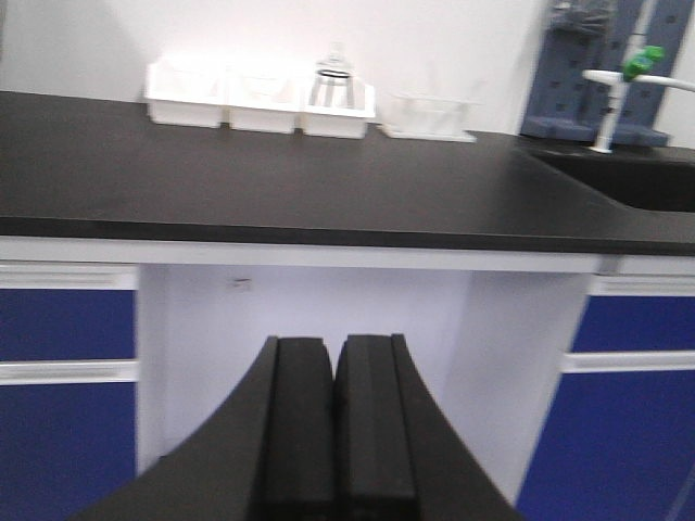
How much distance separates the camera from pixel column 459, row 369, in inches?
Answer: 49.7 inches
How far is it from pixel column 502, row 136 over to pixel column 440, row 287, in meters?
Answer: 0.469 meters
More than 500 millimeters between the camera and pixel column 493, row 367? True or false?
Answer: True
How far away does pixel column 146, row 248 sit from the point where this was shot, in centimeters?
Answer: 66.4 centimeters
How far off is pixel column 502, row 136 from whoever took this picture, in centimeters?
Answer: 141.8 centimeters
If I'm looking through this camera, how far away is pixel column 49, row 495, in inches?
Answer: 31.6 inches
